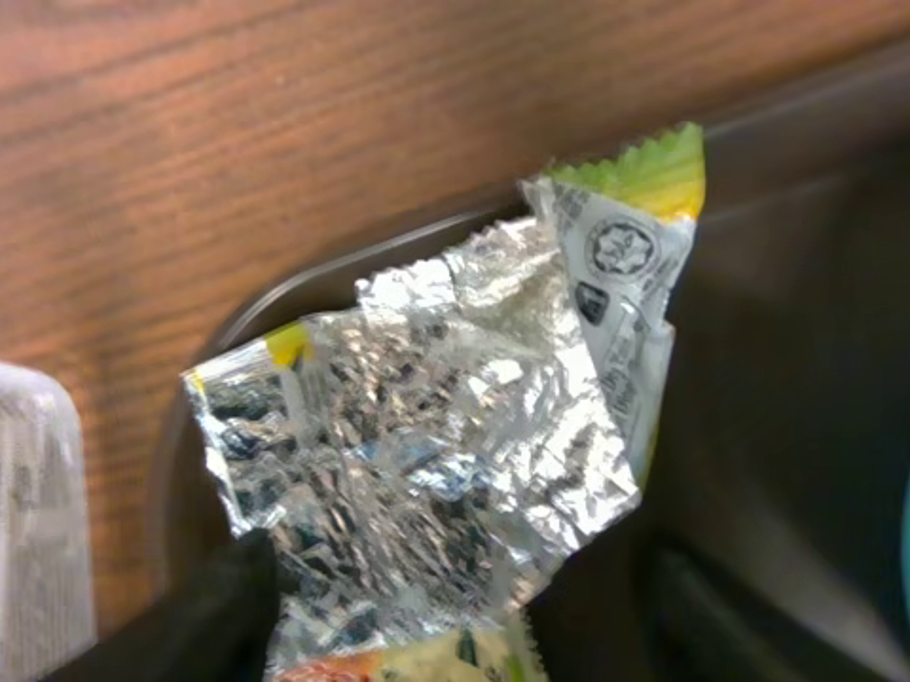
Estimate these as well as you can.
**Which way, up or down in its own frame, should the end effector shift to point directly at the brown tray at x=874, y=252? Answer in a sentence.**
In the gripper's frame, the vertical direction toward the brown tray at x=874, y=252 is up.

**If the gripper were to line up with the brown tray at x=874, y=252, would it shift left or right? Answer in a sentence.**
The brown tray at x=874, y=252 is positioned to the gripper's right.

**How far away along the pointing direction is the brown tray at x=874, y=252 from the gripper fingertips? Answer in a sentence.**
Depth-wise, along the approach, the brown tray at x=874, y=252 lies in front of the fingers by 0.04 meters.

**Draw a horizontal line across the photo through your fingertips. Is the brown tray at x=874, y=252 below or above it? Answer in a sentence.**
In the photo, the brown tray at x=874, y=252 is above the fingertips.

